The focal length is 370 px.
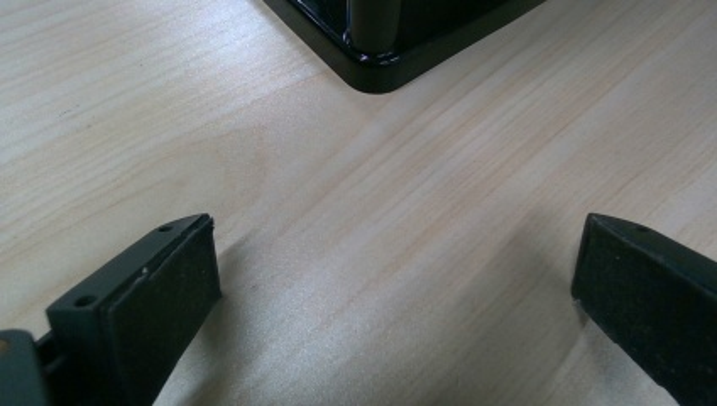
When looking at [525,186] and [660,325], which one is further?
[525,186]

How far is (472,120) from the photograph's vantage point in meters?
0.12

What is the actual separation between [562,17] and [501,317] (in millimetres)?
123

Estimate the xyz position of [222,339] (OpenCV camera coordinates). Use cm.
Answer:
(-3.4, 3.4, 9.1)

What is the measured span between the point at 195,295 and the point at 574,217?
102 millimetres

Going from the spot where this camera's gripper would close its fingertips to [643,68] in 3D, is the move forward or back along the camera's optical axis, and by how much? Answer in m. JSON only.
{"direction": "forward", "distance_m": 0.020}

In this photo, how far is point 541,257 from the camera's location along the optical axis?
0.10 meters

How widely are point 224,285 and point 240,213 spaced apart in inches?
0.81

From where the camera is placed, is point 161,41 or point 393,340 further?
point 161,41

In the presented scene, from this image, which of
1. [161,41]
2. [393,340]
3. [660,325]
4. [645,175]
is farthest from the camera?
[161,41]

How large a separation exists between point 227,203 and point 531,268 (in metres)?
0.09

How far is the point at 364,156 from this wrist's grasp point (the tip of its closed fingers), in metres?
0.02

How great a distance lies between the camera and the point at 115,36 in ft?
0.45

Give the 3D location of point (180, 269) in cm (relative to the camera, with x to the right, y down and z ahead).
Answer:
(-3.5, 1.3, 7.0)

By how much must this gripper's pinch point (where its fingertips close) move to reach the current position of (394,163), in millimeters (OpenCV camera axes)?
(1, -20, 0)

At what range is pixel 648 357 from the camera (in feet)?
0.22

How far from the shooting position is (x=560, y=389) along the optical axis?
8.7cm

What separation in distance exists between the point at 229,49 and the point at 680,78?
16.4cm

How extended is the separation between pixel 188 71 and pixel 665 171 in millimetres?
161

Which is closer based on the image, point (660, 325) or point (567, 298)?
point (660, 325)

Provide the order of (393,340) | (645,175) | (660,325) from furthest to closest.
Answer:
(645,175)
(393,340)
(660,325)

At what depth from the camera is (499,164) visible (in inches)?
4.48

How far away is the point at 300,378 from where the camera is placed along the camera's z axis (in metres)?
0.09

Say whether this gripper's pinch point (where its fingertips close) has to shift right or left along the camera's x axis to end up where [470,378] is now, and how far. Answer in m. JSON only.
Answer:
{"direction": "right", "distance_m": 0.017}

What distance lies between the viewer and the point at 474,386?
8.7cm

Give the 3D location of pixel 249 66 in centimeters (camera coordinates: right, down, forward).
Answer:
(-3.9, -4.9, 13.1)

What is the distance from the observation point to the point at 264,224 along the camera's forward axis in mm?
104
